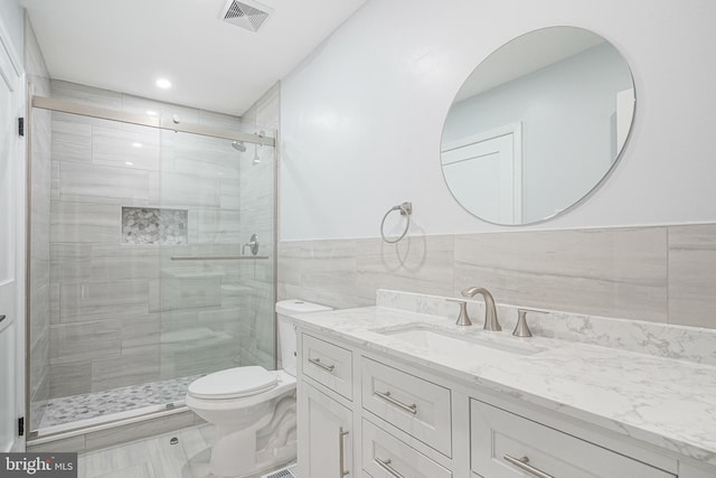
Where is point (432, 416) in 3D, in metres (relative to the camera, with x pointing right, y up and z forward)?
(0.18, -0.44, 0.91)

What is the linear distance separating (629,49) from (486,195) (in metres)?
0.57

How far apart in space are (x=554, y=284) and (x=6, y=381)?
8.24 feet

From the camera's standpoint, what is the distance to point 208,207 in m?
2.70

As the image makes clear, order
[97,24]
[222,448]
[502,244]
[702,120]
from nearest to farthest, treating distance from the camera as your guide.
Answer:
1. [702,120]
2. [502,244]
3. [222,448]
4. [97,24]

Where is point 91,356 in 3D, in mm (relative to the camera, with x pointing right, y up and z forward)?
(-2085, -918, 2854)

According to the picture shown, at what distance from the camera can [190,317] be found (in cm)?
266

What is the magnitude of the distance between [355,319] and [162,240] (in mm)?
1914

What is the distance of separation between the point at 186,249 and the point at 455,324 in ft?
6.73

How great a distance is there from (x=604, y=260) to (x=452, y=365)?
1.88 ft

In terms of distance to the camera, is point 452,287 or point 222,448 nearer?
point 452,287

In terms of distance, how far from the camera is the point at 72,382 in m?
2.78

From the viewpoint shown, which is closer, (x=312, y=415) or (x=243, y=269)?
(x=312, y=415)

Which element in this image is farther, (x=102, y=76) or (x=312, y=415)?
(x=102, y=76)

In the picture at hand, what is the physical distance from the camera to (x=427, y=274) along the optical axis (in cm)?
158

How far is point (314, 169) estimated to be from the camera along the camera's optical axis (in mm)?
2439

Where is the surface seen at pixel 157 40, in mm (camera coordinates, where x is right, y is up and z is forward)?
(-1304, 1286, 2371)

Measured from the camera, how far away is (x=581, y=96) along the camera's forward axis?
112 centimetres

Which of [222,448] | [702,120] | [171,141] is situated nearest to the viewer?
[702,120]

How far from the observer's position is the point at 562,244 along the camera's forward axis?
1.14m

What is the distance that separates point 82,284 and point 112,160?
992mm

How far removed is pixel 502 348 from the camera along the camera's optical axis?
1133mm

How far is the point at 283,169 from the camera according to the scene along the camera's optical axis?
2.84 meters
